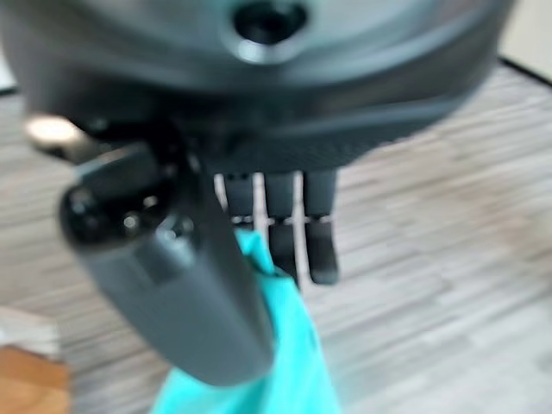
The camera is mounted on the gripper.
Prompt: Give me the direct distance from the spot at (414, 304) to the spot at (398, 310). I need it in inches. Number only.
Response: 2.0

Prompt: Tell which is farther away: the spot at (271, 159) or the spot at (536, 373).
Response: spot at (536, 373)

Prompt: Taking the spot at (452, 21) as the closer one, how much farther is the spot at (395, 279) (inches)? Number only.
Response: 26.6

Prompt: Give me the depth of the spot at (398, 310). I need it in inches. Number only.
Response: 26.3

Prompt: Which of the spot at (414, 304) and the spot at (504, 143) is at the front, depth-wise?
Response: spot at (414, 304)

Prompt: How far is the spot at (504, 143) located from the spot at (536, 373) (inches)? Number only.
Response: 34.3

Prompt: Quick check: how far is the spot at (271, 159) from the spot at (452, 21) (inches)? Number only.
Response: 1.9

